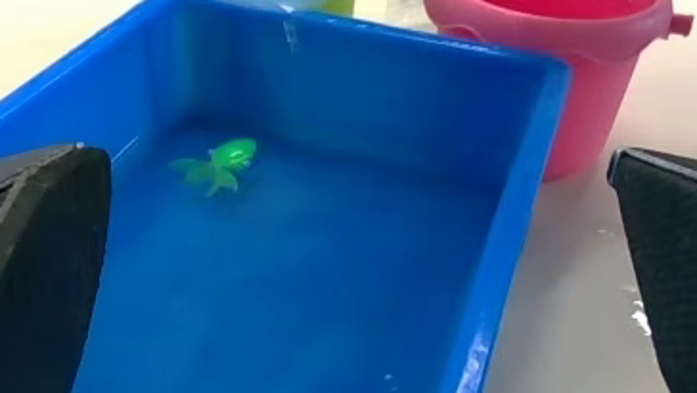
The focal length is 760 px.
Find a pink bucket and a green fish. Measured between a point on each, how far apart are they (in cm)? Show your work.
Pink bucket: pixel (583, 4), depth ≈ 38.9 cm
Green fish: pixel (230, 158), depth ≈ 36.3 cm
Gap across the image ≈ 19.7 cm
Depth gap = 38.9 - 36.3 = 2.6 cm
Total distance = √(gap across the image² + depth gap²) = √(19.7² + 2.6²) = 19.9 cm
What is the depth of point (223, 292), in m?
0.30
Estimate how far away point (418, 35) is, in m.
0.33
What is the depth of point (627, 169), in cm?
9.5
